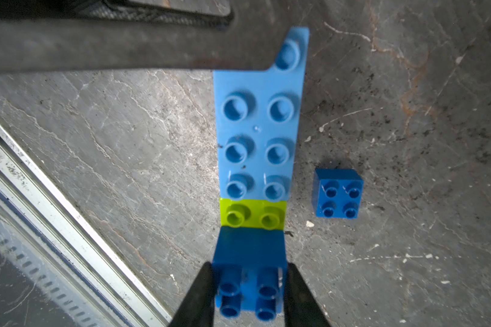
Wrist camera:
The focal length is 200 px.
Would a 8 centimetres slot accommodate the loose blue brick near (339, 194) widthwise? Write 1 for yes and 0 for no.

1

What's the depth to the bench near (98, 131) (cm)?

18 centimetres

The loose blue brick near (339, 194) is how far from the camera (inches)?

6 inches

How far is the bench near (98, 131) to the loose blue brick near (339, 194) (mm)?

204 millimetres

